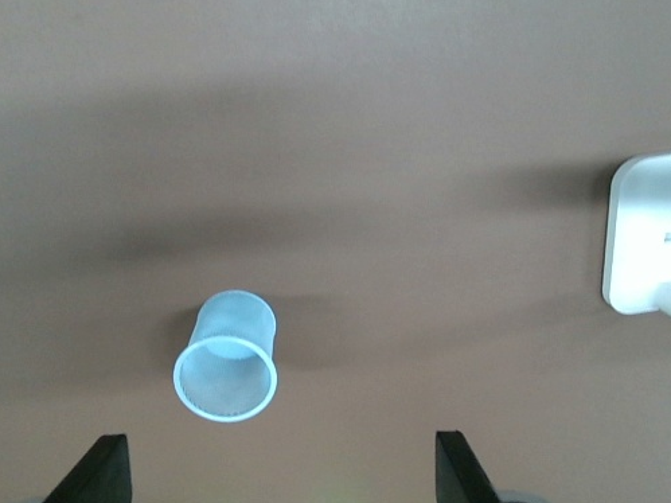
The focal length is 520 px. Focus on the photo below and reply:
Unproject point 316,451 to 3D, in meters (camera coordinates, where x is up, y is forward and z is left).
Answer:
(-0.237, 0.615, 0.023)

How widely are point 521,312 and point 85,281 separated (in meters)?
0.453

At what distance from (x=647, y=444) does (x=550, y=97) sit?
46.3cm

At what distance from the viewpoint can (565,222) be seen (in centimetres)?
53.0

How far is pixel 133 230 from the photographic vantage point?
19.38 inches

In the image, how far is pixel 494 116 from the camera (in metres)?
0.483

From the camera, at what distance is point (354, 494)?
0.646m

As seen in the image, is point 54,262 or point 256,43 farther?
point 54,262

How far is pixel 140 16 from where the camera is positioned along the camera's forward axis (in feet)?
1.390

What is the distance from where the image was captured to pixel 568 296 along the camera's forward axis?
564 millimetres

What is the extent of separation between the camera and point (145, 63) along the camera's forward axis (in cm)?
43.7

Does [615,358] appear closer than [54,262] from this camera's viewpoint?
No

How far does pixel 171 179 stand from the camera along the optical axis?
477 millimetres

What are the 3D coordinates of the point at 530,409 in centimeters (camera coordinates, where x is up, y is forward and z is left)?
(-18.7, 61.9, -23.0)

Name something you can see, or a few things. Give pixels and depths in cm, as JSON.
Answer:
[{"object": "light blue cup", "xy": [229, 359], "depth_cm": 52.1}]

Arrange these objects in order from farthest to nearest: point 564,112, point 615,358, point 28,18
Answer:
point 615,358
point 564,112
point 28,18

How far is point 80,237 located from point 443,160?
35.4cm

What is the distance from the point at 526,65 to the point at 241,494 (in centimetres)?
56.8
